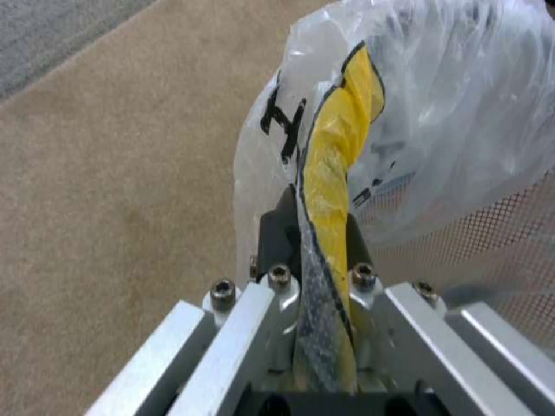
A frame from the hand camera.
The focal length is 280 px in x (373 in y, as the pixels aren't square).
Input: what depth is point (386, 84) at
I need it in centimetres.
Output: Around 12.6 centimetres
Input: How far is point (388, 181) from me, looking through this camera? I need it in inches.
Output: Around 6.6 inches
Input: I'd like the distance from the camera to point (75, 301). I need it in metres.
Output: Around 0.315 metres
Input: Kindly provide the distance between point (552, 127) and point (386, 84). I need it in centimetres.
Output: Around 11.2 centimetres
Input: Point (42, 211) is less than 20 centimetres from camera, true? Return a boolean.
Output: False
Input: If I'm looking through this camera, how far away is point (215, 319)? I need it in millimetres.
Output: Around 89 millimetres
